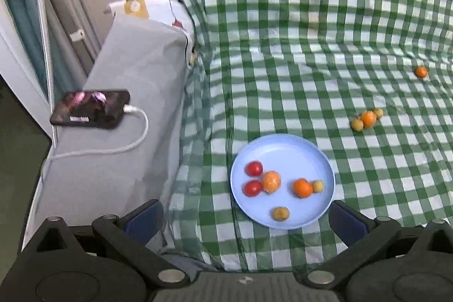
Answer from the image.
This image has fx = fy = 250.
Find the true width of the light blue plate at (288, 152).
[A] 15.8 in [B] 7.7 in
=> [B]
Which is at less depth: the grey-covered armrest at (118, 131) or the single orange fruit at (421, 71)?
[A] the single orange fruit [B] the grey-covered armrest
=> [B]
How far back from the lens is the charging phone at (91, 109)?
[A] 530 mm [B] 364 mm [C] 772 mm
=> [B]
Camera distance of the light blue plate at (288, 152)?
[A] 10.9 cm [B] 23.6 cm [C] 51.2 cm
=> [C]
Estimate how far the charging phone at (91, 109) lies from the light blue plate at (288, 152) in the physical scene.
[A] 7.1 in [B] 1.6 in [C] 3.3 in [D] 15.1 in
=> [D]
